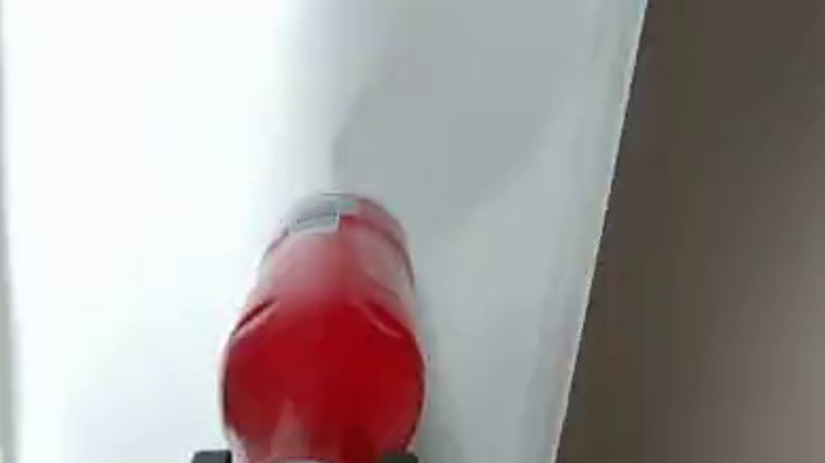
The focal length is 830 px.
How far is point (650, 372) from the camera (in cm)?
39.4
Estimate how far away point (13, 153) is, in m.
0.35
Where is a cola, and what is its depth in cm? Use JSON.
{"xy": [317, 347], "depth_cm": 18.2}
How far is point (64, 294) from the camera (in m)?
0.37
